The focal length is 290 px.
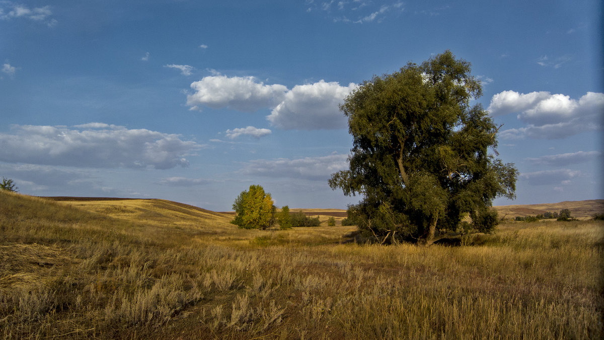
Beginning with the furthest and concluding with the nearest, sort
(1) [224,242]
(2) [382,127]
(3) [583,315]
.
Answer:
(1) [224,242] → (2) [382,127] → (3) [583,315]

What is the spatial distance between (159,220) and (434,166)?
4324 centimetres

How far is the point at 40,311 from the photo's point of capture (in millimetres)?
4426

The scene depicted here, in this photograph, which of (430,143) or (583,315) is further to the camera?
(430,143)

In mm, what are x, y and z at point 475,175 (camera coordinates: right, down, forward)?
(10249, 297, 17203)

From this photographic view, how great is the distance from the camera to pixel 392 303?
511cm

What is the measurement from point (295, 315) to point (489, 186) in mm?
14805

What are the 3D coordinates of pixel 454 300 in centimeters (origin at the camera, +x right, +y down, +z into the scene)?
(264, 227, 506)

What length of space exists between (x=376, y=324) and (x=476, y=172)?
15.7 meters

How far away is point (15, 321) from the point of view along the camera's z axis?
4043mm

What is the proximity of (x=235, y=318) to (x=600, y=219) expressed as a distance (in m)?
38.6

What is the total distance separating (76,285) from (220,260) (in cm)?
501

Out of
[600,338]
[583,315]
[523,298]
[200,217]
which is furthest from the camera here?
[200,217]

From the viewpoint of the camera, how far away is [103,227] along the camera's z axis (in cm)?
2191

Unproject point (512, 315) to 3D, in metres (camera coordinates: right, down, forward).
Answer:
(3.13, 2.16, 4.34)

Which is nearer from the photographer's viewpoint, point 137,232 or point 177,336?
point 177,336

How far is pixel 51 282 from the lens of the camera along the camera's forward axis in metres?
5.56

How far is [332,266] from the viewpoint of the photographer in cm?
1020

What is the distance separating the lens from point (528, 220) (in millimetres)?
43312

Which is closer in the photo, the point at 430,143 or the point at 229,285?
the point at 229,285

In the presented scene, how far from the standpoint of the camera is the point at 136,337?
3.96m

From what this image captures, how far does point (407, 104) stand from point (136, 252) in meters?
14.5

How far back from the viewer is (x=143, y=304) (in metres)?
4.57
